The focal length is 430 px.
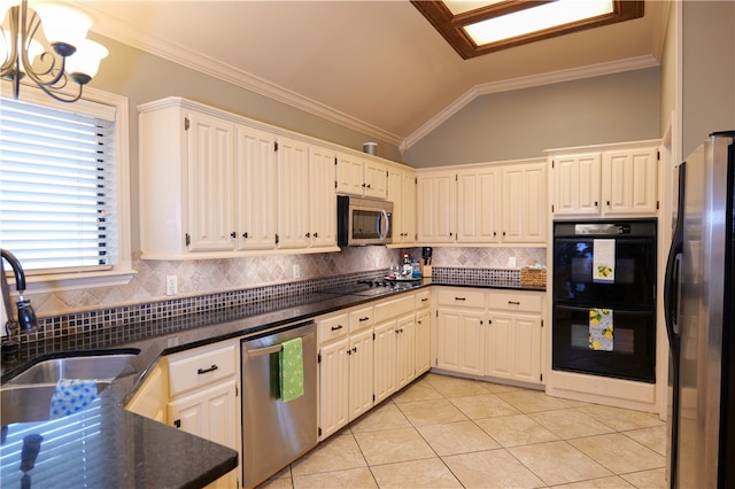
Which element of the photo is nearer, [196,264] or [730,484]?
[730,484]

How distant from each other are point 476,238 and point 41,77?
382 centimetres

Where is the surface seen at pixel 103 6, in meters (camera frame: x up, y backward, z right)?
(1.27, -2.27, -1.41)

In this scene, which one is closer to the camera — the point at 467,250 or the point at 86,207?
the point at 86,207

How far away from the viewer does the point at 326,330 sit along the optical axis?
2973mm

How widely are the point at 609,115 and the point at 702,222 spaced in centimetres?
303

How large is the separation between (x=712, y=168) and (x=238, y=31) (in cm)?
268

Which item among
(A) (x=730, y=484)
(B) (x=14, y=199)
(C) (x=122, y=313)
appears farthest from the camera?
(C) (x=122, y=313)

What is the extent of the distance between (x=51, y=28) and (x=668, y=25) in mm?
3737

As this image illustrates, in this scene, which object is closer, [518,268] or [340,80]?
[340,80]

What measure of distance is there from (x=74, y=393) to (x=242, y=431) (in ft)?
3.38

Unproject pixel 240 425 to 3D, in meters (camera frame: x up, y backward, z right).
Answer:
(-1.00, -2.36, -0.70)

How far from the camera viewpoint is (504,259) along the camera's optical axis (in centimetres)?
475

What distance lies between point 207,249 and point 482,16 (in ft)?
8.76

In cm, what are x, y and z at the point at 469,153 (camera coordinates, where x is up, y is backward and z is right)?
(106, -493, 118)

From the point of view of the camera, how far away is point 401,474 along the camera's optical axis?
2699mm

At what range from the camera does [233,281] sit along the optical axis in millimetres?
3080

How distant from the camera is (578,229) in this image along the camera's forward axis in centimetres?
386

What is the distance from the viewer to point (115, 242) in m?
2.43

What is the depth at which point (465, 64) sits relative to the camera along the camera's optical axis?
13.9 ft

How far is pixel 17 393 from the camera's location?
1.53m

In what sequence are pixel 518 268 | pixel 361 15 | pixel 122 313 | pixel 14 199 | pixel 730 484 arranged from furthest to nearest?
1. pixel 518 268
2. pixel 361 15
3. pixel 122 313
4. pixel 14 199
5. pixel 730 484

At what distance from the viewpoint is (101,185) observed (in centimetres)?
243
